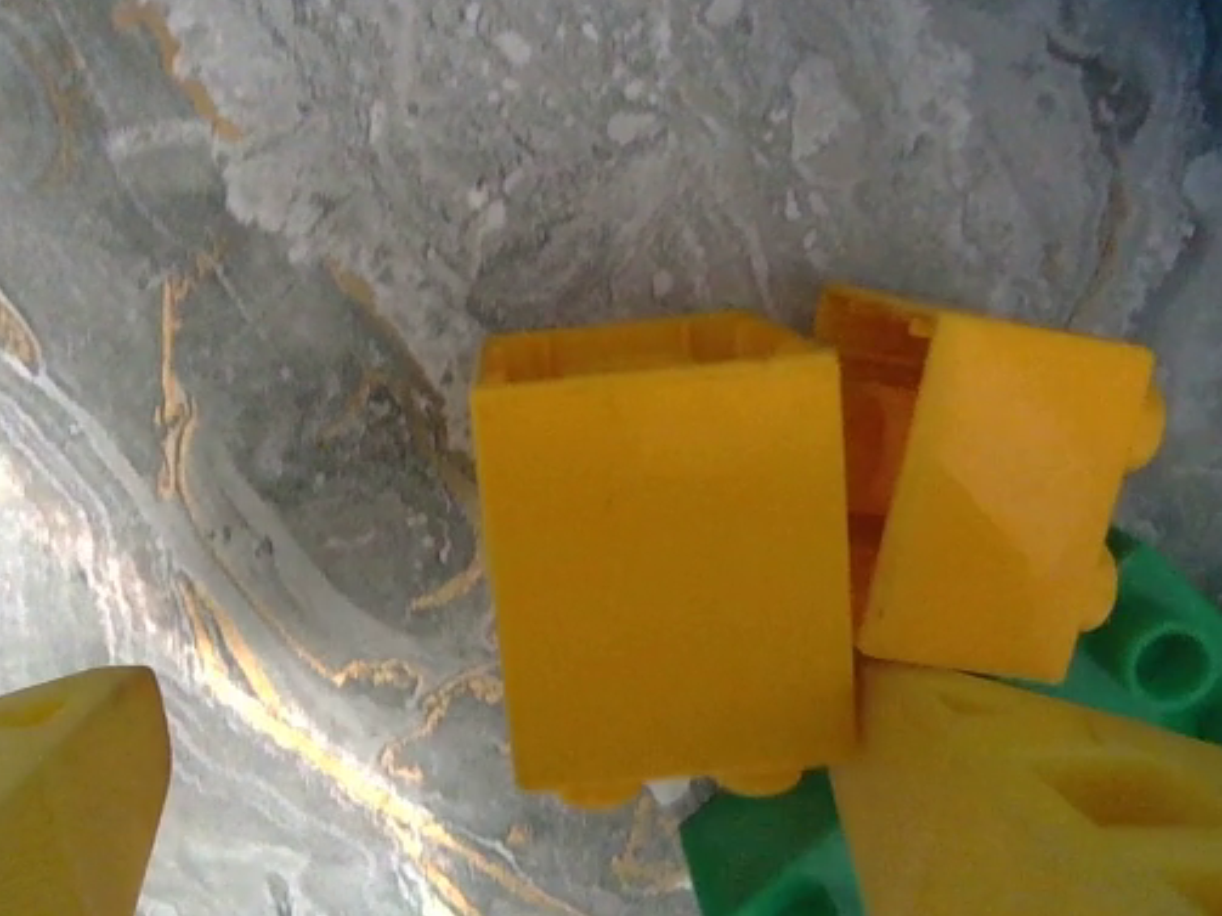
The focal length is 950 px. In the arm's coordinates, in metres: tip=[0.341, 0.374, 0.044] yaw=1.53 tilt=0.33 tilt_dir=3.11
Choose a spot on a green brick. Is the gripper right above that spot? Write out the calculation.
Green brick: pixel (1169, 649)
Spot straight below the gripper: (499, 707)
Gap right in the picture ≈ 0.069 m
Gap up in the picture ≈ 0.002 m
Picture right, in the arm's axes = (cos(yaw), sin(yaw)) = (cos(1.53), sin(1.53)) = (0.041, 0.999)
Picture up, in the arm's axes = (-sin(yaw), cos(yaw)) = (-0.999, 0.041)
Move = gap right × picture right + gap up × picture up = 0.069 × (0.041, 0.999) + 0.002 × (-0.999, 0.041) = (0.001, 0.069) m
Target = tip + move = (0.341, 0.374) + (0.001, 0.069) = (0.342, 0.443) m
Length of the move = √(0.001² + 0.069²) = 0.069 m
Lined up (within 0.02 m)? 0.069 ≥ 0.02, so no
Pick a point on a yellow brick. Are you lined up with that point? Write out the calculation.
Yellow brick: pixel (666, 545)
Spot straight below the gripper: (499, 707)
Gap right in the picture ≈ 0.015 m
Gap up in the picture ≈ 0.019 m
Picture right, in the arm's axes = (cos(yaw), sin(yaw)) = (cos(1.53), sin(1.53)) = (0.041, 0.999)
Picture up, in the arm's axes = (-sin(yaw), cos(yaw)) = (-0.999, 0.041)
Move = gap right × picture right + gap up × picture up = 0.015 × (0.041, 0.999) + 0.019 × (-0.999, 0.041) = (-0.018, 0.016) m
Target = tip + move = (0.341, 0.374) + (-0.018, 0.016) = (0.323, 0.390) m
Length of the move = √((-0.018)² + 0.016²) = 0.024 m
Lined up (within 0.02 m)? 0.024 ≥ 0.02, so no
